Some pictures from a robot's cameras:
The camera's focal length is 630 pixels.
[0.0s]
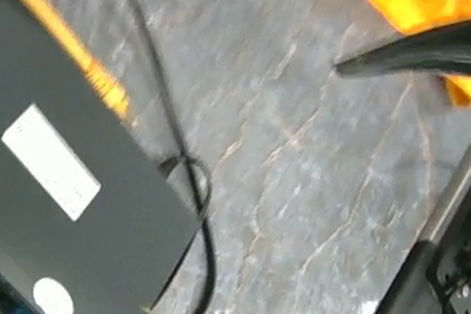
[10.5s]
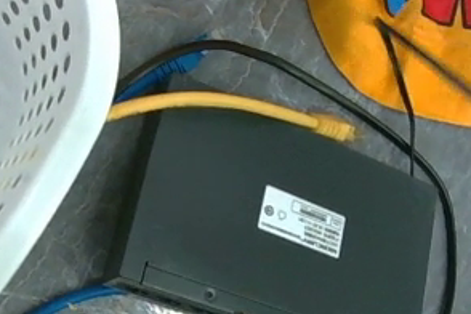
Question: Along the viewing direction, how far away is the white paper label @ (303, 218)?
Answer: Relative to the camera, the white paper label @ (303, 218) sits at a depth of 11.7in.

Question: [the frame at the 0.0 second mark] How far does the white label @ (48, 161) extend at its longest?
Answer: Measured along its longest side, the white label @ (48, 161) is about 1.8in.

